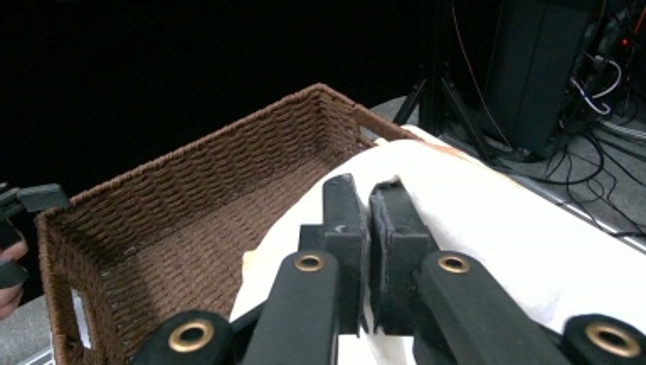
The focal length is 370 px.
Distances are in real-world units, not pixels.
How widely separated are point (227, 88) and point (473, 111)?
99.2 centimetres

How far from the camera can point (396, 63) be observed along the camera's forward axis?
4.953 ft

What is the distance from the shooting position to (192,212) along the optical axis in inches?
20.35

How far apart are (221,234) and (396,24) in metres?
1.20

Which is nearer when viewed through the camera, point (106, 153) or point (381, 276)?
point (381, 276)

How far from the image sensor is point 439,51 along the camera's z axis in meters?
1.35

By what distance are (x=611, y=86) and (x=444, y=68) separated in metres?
0.61

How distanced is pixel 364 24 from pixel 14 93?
1049 mm

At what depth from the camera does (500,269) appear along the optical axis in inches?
3.46

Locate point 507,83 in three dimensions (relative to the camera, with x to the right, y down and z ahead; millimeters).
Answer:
(679, -366, 1336)

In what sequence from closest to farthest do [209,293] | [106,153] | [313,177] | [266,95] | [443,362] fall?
[443,362] < [209,293] < [313,177] < [106,153] < [266,95]

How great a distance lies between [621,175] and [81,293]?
1741 mm

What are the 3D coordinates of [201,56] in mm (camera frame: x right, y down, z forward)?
(-348, -360, 1034)

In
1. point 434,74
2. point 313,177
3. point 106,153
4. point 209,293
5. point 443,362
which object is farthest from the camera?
point 434,74

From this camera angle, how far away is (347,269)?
7.8 cm

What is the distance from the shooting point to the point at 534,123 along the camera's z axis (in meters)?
1.36

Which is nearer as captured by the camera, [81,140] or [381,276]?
[381,276]

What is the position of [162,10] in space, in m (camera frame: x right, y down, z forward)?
(-0.411, -0.439, 0.923)

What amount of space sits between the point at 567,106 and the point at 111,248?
156.8 centimetres

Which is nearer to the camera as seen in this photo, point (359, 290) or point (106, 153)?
point (359, 290)

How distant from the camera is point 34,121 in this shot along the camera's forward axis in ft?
2.89

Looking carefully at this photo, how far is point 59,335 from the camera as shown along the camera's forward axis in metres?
0.29

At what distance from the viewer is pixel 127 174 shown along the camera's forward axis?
1.414ft
